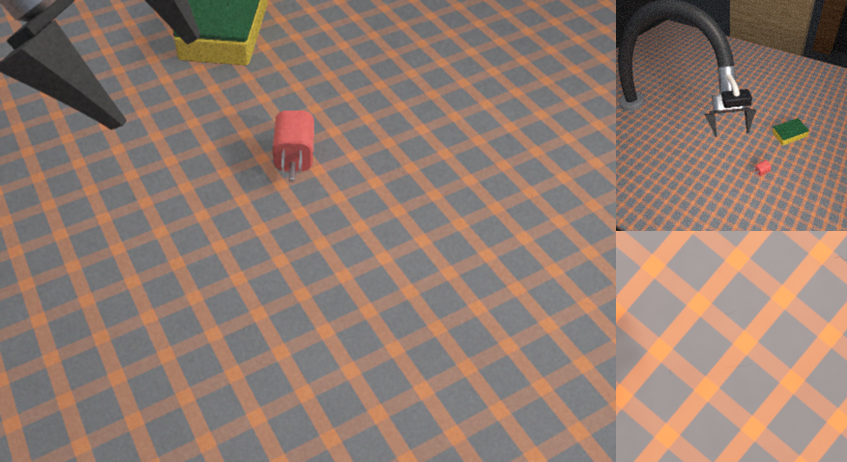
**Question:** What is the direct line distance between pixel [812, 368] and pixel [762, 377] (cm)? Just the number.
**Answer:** 3

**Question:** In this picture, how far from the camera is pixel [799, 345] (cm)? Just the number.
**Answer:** 24

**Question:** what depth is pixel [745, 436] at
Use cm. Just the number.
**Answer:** 23

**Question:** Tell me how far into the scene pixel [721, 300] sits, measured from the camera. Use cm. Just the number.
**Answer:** 24

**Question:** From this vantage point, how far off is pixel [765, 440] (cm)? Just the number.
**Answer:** 23

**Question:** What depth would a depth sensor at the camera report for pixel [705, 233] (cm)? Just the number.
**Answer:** 24

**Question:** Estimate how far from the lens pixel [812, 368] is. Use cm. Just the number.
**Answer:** 24

